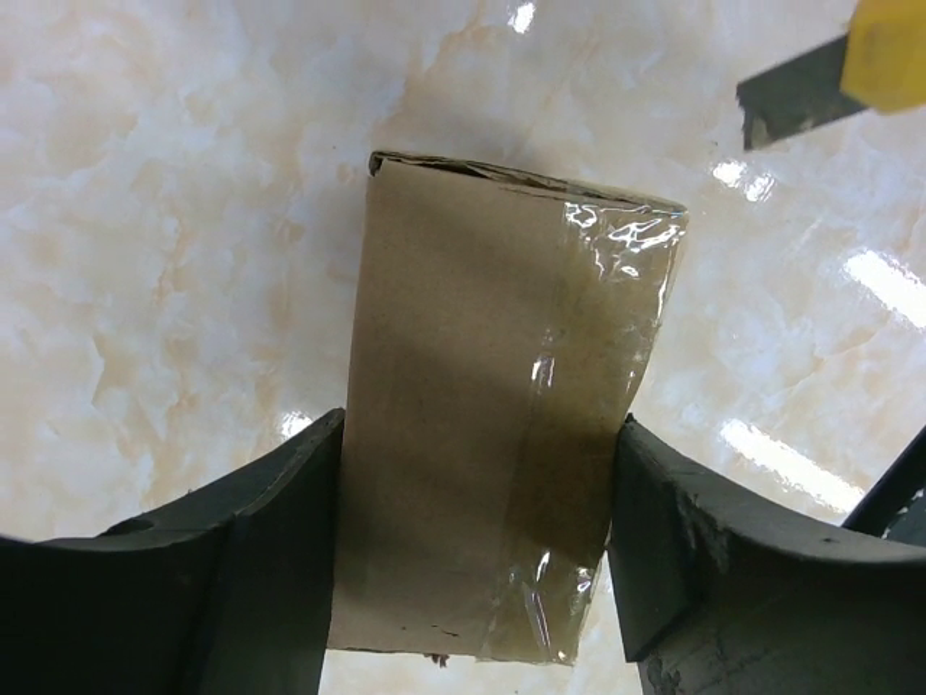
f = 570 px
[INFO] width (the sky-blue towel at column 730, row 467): Not visible.
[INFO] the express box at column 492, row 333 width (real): 0.057 meters.
